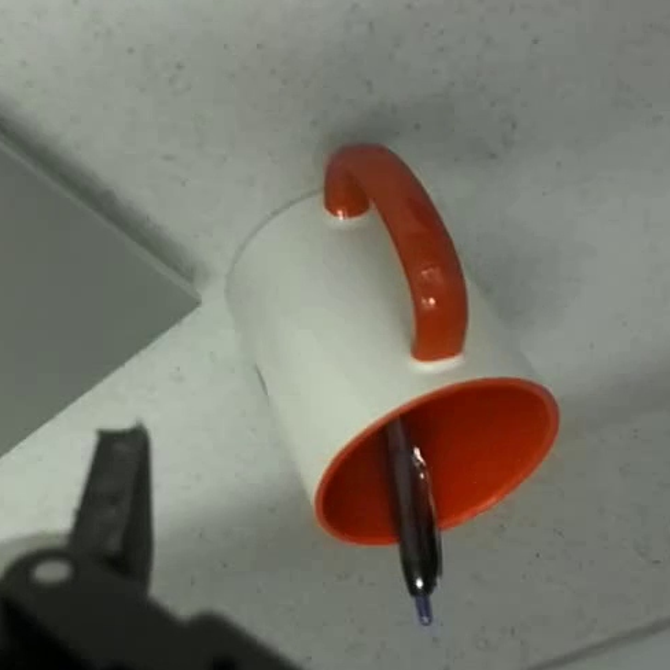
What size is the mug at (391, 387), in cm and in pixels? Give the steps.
Actual span ≈ 12.6 cm
Opposite edges: (282, 210), (472, 517)
Apparent span = √((472 - 282)² + (517 - 210)²) = 361 px
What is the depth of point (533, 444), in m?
0.333
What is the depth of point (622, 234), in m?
0.421
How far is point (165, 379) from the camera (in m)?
0.407
